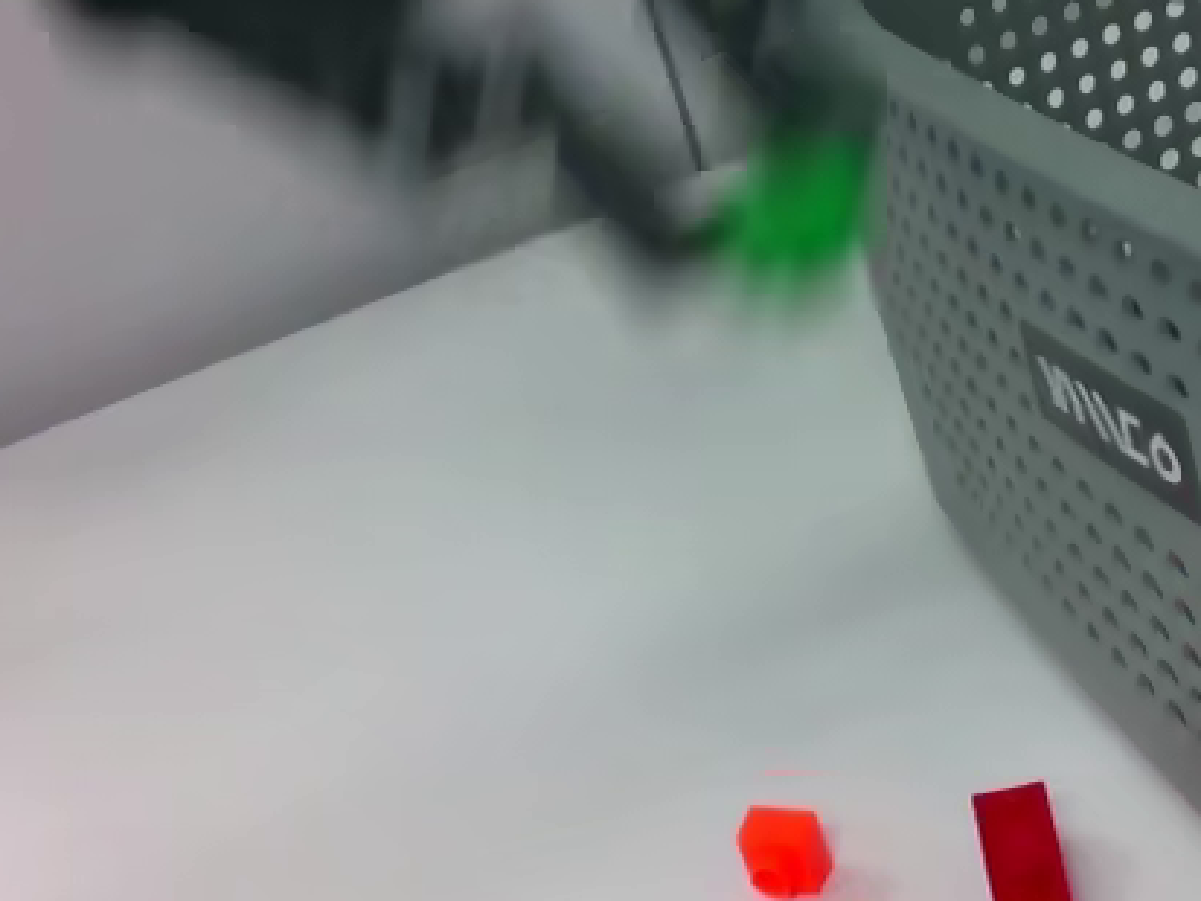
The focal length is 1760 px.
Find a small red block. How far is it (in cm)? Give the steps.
Position in the image: (783, 844)
Endpoints: (785, 809), (785, 899)
Size in the image = 899 - 809 = 90 px
Physical size ≈ 1.8 cm
Distance from the camera = focal length * physical size / size in the image = 1760 * 1.8 / 90 = 35.2 cm
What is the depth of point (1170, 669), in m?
0.331
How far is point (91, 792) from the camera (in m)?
0.467
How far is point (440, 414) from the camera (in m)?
0.602
